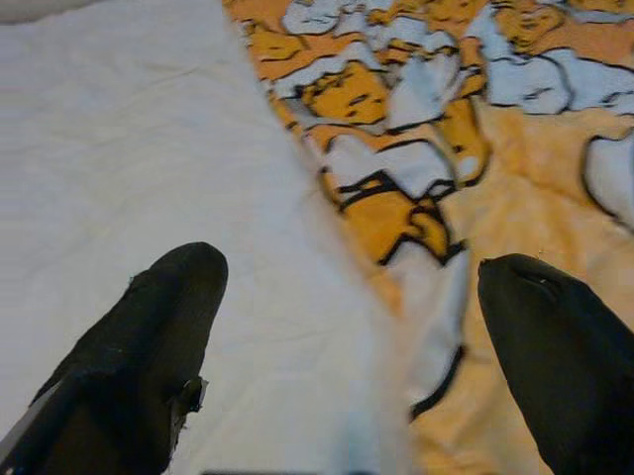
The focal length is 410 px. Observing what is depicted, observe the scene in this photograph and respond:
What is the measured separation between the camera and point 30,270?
0.340m

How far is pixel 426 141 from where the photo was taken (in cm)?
31.3

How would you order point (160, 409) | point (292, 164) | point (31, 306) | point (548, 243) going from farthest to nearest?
point (292, 164), point (31, 306), point (548, 243), point (160, 409)

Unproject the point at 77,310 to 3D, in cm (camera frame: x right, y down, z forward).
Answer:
(-19.0, 5.5, 30.6)

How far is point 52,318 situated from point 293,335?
190 mm

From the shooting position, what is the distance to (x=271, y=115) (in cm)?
46.7

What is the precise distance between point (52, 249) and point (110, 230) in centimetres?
5.2

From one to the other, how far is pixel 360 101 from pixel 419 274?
26.3 cm

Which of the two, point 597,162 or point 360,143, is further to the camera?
point 360,143

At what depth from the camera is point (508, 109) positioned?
0.396 metres

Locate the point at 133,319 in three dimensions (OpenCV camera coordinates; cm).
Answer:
(-3.2, 1.3, 6.6)

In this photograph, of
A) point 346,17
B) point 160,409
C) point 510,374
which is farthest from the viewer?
point 346,17

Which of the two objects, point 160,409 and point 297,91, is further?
point 297,91

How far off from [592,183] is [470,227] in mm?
89

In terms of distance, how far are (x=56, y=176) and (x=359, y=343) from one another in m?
0.386

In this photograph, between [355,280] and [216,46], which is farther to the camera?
[216,46]

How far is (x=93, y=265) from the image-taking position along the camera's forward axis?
0.337 m

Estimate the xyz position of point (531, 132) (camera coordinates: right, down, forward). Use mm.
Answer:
(175, -91, 342)

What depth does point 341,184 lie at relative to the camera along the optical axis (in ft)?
1.022

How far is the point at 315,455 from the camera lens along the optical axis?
0.227m

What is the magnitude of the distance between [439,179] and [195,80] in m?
0.422

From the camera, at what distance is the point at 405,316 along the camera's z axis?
0.780ft

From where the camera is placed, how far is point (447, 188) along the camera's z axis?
0.275 metres
